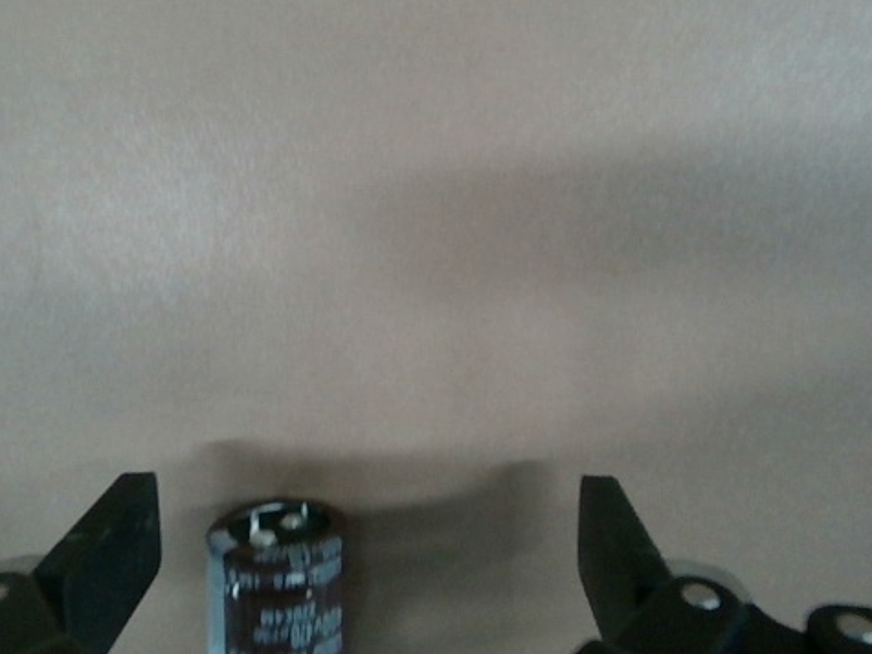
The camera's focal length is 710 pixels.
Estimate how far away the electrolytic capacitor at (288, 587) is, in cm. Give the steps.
Actual size ≈ 2.7 cm
Endpoints: (209, 589), (346, 587)
Apparent size = √((346 - 209)² + (589 - 587)²) = 137 px
Depth = focal length · actual size / apparent size = 710 · 2.7 / 137 = 14.0 cm
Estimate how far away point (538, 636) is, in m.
0.164
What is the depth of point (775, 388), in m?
0.159
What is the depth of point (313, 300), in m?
0.163
